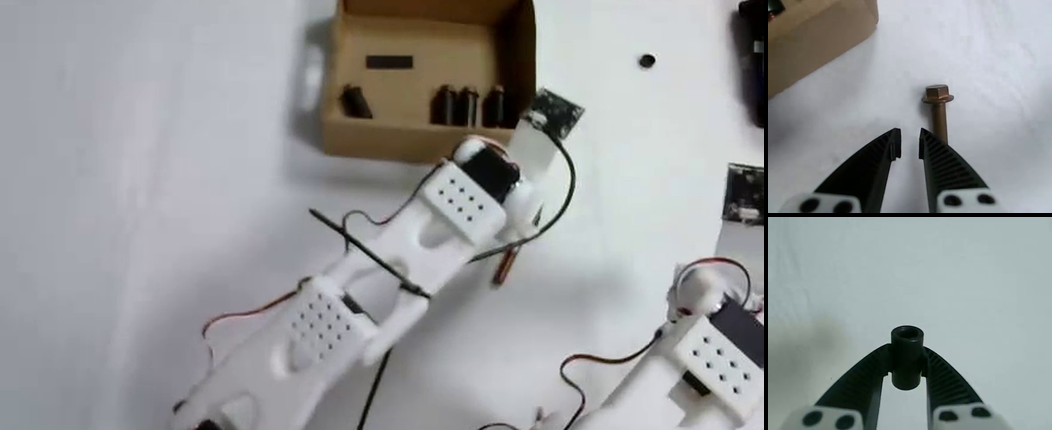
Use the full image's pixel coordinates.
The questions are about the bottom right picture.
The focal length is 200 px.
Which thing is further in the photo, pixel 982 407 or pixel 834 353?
pixel 834 353

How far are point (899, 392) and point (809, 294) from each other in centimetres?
12.5

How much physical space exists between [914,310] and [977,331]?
0.08 meters

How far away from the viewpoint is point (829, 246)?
7.69 inches

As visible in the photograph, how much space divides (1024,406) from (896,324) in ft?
0.60

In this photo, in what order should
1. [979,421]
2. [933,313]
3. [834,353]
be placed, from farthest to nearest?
1. [933,313]
2. [834,353]
3. [979,421]

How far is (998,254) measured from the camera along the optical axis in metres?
0.26

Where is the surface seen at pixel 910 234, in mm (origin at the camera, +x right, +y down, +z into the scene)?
(-4, -100, 225)

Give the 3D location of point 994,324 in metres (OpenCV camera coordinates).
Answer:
(0.097, 0.001, 0.242)

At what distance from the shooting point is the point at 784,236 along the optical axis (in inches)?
7.25

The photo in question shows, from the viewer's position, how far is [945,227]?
0.790 feet

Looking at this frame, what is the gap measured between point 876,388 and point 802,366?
111mm

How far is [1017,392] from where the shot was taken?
0.24 m

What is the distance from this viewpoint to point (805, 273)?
0.608 feet

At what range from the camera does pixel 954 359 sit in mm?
219

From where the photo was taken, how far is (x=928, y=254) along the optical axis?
22.8 centimetres

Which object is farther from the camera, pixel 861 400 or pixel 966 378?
pixel 966 378
